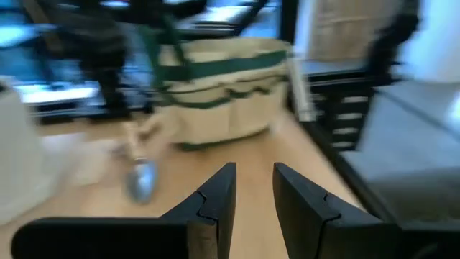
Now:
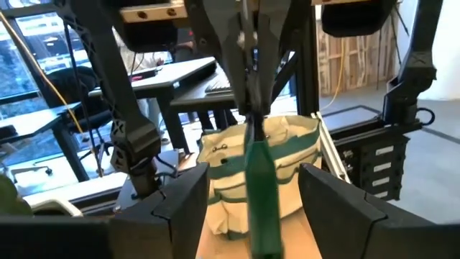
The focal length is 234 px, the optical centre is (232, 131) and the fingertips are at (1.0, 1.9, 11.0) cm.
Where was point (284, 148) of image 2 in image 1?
[245, 62]
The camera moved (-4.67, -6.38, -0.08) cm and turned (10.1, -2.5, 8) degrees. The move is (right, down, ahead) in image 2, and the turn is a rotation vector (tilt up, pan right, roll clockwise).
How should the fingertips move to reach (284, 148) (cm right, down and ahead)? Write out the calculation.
In image 1: (245, 62)
Lens distortion: small
Without the rotation = (245, 62) rotated by (-10.1, 2.5, -8) degrees = (248, 103)
Parallax in y = 103 - 148 = -45 px
Pixels from centre = 103 - 131 = -28 px
Depth = (focal length * move down - pixels from centre * move ahead) / parallax = (234 * (-6.38) - (-28) * (-0.08)) / (-45) = (-1492.92 - 2.24) / (-45) = -1495.16 / (-45) = 33.2 cm
Right of the camera = (x - centre x) * depth / focal length = (284 - 232) * 33.2 / 234 = 7.4 cm
Down from the camera = (y - centre y) * depth / focal length = (148 - 131) * 33.2 / 234 = 2.4 cm
Offset = (right, down, depth) - fingertips = (7.4, 2.4, 33.2) - (1.0, 1.9, 11.0) = (6.4, 0.5, 22.2) cm
Is that point where the fingertips would close? no
